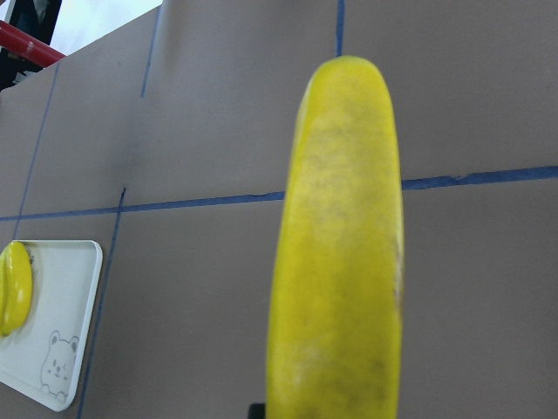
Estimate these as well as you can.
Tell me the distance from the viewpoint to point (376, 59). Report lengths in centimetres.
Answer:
Approx. 44.3 cm.
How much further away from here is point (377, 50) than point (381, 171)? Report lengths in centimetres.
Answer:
Approx. 32.0 cm.
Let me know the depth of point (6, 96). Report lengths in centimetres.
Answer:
Approx. 117.3 cm.
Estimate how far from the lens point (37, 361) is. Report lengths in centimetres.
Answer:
Approx. 70.1 cm.
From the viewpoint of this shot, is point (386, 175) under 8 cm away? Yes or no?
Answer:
No.
